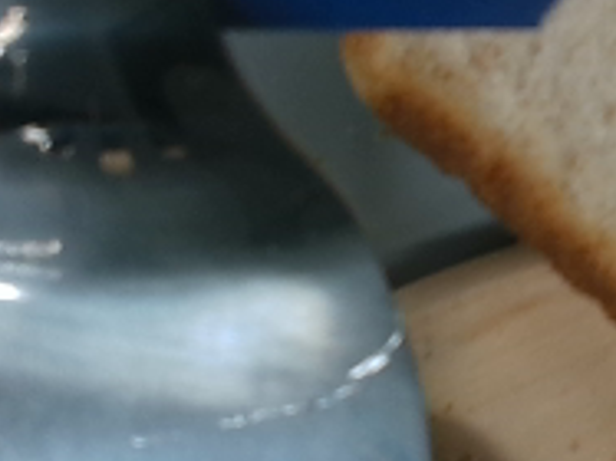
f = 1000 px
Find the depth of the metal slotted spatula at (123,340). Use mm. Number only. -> 79
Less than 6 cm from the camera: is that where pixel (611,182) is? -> no
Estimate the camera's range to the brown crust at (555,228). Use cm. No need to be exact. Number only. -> 13
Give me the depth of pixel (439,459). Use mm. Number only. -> 135
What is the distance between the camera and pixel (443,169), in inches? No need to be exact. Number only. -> 5
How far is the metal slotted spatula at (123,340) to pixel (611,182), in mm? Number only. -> 76
